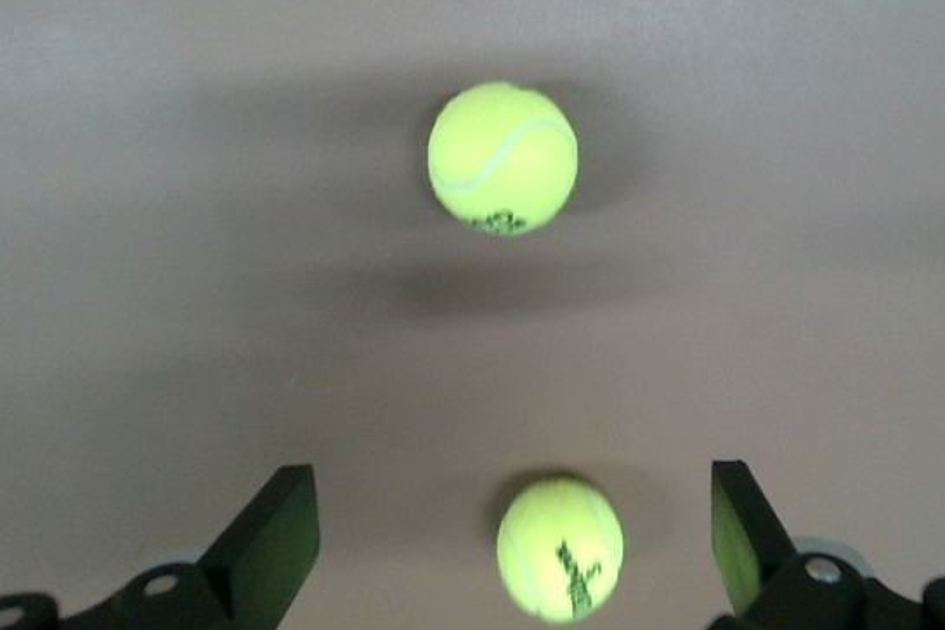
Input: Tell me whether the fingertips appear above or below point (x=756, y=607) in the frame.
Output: Above
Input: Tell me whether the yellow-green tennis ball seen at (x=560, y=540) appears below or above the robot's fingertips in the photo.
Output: Below
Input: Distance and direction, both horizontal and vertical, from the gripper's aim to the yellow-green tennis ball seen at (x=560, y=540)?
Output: 1.3 centimeters to the right, 11.7 centimeters down
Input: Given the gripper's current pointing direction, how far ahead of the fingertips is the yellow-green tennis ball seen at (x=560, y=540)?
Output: Roughly 16.4 centimeters
